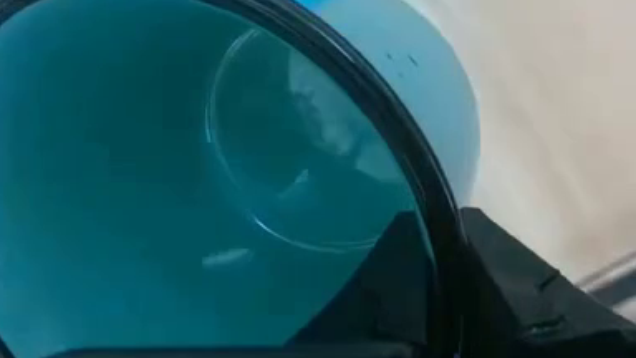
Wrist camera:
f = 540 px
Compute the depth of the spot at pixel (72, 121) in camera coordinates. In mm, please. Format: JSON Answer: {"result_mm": 142}
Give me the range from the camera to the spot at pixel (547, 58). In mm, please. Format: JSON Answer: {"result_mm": 244}
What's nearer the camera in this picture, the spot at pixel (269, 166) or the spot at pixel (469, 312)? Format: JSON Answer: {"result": "spot at pixel (469, 312)"}
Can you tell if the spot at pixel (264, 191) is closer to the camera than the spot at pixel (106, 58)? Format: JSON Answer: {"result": false}
